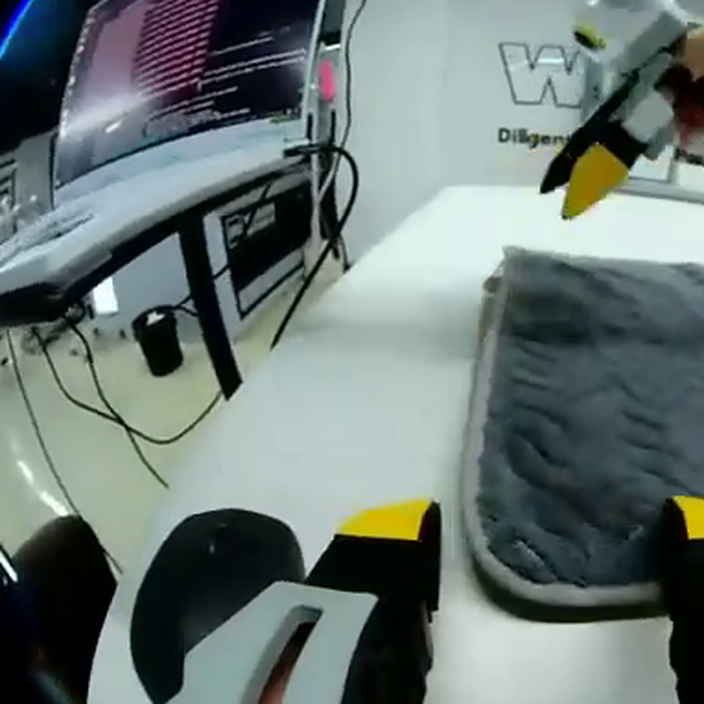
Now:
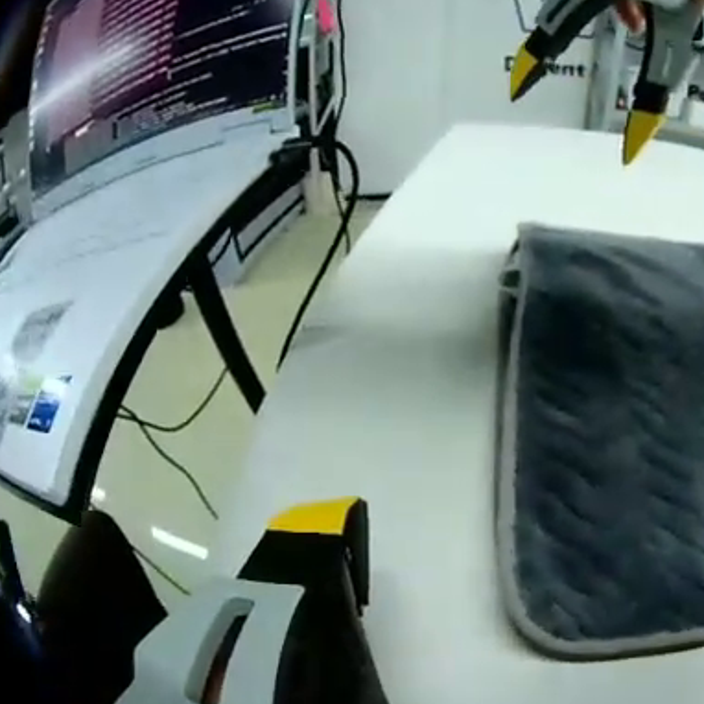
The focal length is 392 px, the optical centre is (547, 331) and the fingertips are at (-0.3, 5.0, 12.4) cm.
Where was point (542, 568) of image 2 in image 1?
[510, 504]
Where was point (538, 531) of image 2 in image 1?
[509, 474]
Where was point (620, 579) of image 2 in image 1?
[598, 521]
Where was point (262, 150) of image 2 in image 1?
[276, 150]
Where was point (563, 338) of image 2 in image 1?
[540, 326]
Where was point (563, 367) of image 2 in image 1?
[539, 345]
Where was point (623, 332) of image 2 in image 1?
[601, 322]
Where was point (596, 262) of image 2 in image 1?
[576, 272]
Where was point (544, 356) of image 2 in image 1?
[521, 337]
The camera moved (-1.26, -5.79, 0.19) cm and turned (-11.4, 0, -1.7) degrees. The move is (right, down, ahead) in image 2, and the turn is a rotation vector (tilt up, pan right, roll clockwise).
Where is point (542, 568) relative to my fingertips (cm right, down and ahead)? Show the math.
In image 1: (510, 504)
Lens distortion: too large to triangulate
Depth by eye ~ 13.3 cm
Right of the camera ~ -0.2 cm
Down from the camera ~ 9.3 cm
From the fingertips = (right, down, depth) - fingertips = (-0.2, 9.3, 13.3) - (-0.3, 5.0, 12.4) = (0.1, 4.3, 0.9) cm
If I closed now, would that point be between the fingertips? no
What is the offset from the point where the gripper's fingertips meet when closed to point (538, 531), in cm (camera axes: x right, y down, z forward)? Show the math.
In image 1: (509, 474)
Lens distortion: too large to triangulate
Depth by eye ~ 14.6 cm
Right of the camera ~ -0.4 cm
Down from the camera ~ 8.2 cm
From the fingertips = (right, down, depth) - fingertips = (-0.4, 8.2, 14.6) - (-0.3, 5.0, 12.4) = (-0.1, 3.2, 2.2) cm
If I closed now, would that point be between the fingertips? no
